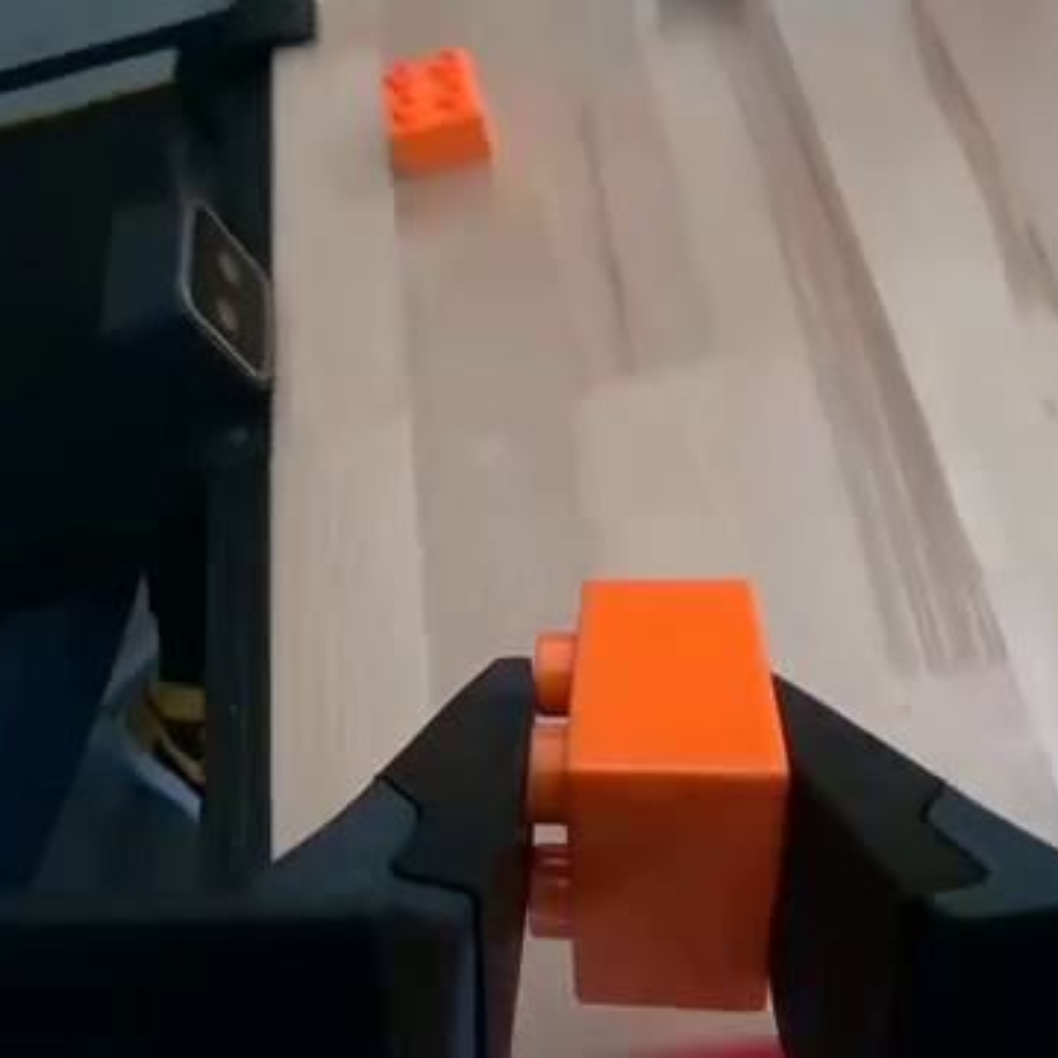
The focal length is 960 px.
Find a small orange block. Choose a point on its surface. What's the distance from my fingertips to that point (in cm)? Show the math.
Where the fingertips would meet: pixel (633, 696), depth ≈ 10.9 cm
Small orange block: pixel (433, 104), depth ≈ 31.2 cm
Ahead = object depth − fingertip depth = 31.2 − 10.9 = 20.3 cm
Right of the fingertips ≈ -4.6 cm
Down from the fingertips ≈ -16.0 cm
Distance = √(ahead² + right² + down²) = √(20.3² + (-4.6)² + (-16.0)²) = 26.3 cm
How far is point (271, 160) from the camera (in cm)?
34.6
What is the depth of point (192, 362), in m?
0.266
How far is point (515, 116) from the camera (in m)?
0.331
